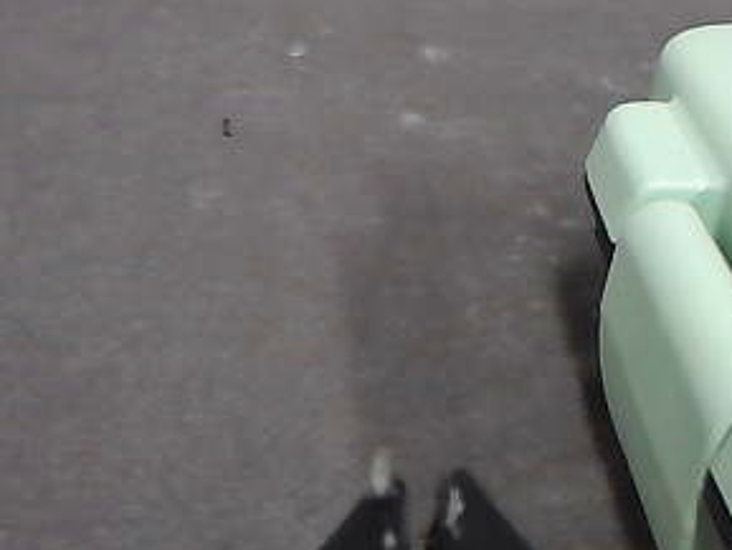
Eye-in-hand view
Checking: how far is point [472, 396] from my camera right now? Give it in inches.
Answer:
12.9 in.
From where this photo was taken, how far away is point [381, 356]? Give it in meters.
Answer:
0.342 m.
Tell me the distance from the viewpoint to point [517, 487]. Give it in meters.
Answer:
0.299 m.
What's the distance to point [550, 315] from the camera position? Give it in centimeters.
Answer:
36.4 cm.
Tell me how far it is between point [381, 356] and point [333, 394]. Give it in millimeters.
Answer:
23 mm.
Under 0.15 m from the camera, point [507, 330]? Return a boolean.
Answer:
False
